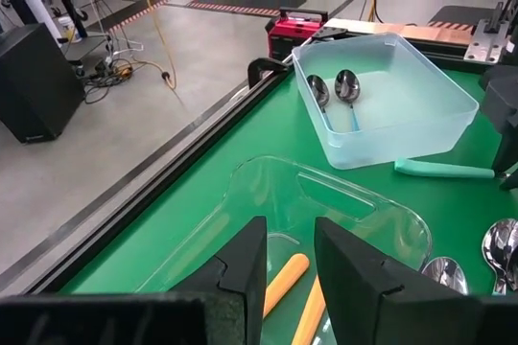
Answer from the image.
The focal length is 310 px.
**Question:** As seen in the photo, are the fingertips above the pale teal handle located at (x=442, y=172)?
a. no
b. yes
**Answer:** a.

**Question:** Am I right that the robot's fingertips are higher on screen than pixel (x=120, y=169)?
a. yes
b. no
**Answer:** b.

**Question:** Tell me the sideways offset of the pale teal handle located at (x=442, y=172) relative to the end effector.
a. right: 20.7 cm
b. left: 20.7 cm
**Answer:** a.

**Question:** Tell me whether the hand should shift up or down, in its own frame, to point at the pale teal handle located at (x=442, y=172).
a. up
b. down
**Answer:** b.

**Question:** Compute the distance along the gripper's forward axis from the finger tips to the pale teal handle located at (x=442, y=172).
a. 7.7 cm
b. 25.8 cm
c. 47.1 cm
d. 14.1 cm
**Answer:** b.

